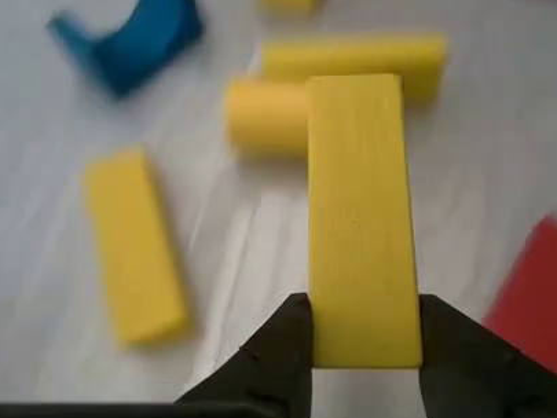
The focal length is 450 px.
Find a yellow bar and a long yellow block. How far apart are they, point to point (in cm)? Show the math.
Yellow bar: pixel (405, 55), depth ≈ 17.7 cm
Long yellow block: pixel (362, 250), depth ≈ 10.1 cm
Gap in the image plane ≈ 8.1 cm
Depth gap = 17.7 − 10.1 = 7.6 cm
Straight-line distance = √(gap in the image plane² + depth gap²) = √(8.1² + 7.6²) = 11.1 cm
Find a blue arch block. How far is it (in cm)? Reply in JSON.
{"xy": [123, 57], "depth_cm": 19.7}
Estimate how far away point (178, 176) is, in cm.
18.9
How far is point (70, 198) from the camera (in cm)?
18.7
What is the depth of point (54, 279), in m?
0.173
